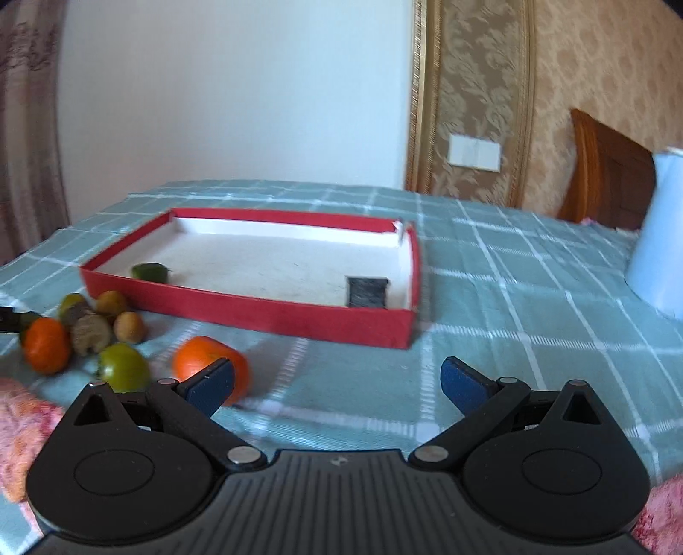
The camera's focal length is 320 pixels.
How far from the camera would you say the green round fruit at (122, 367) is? The depth is 0.158 metres.
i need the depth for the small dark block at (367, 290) The camera is 0.237 metres from the small dark block at (367, 290).
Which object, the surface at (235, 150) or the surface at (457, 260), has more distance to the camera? Looks like the surface at (235, 150).
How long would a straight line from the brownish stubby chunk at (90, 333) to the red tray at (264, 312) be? Estimated: 0.141 metres.
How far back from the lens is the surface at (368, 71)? Approximately 0.788 metres.
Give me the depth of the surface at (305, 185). That's 0.689 metres.
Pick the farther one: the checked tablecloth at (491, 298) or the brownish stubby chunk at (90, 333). That would be the checked tablecloth.
